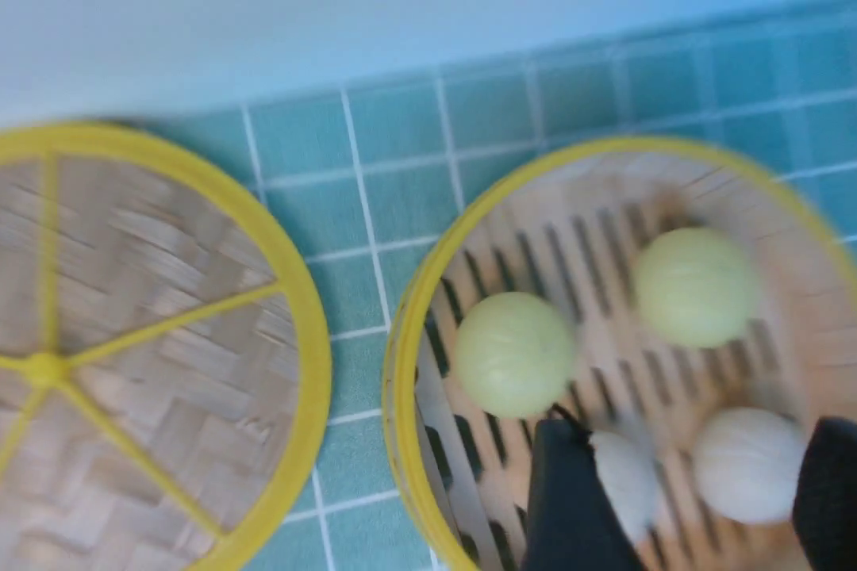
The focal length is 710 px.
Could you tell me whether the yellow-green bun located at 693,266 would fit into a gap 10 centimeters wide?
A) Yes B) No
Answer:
A)
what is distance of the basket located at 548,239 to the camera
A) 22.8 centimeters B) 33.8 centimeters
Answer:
B)
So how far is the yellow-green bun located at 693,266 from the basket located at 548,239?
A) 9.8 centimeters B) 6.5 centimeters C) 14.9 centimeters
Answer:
B)
